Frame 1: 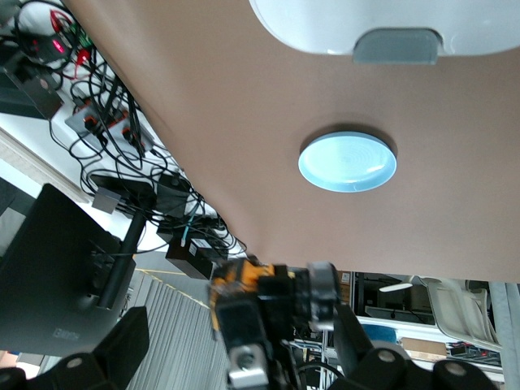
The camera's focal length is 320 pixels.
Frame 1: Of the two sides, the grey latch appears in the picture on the right.
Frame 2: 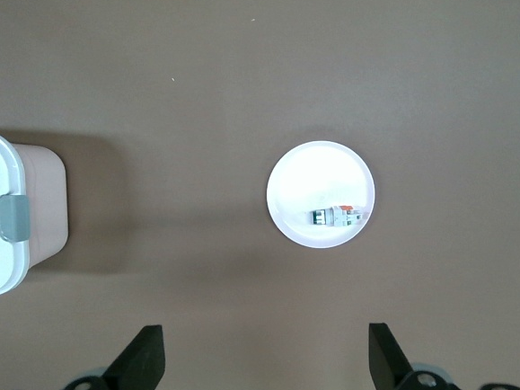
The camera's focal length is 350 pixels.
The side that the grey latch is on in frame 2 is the left.
